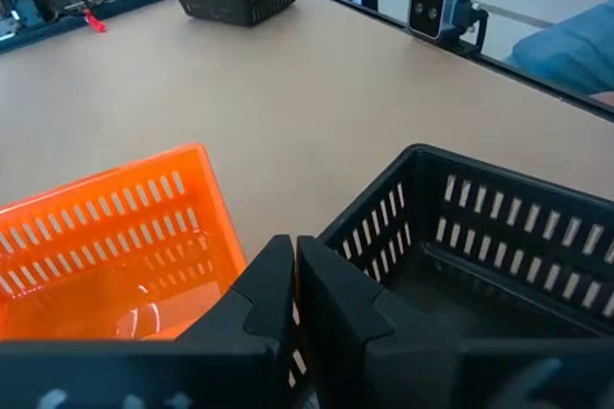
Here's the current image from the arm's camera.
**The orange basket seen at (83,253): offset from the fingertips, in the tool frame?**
10.9 centimetres to the left; 6.7 centimetres down; 11.4 centimetres forward

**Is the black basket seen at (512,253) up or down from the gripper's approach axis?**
down

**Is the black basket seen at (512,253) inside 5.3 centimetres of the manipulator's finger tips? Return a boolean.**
false

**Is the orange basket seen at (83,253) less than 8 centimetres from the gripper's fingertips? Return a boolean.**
false

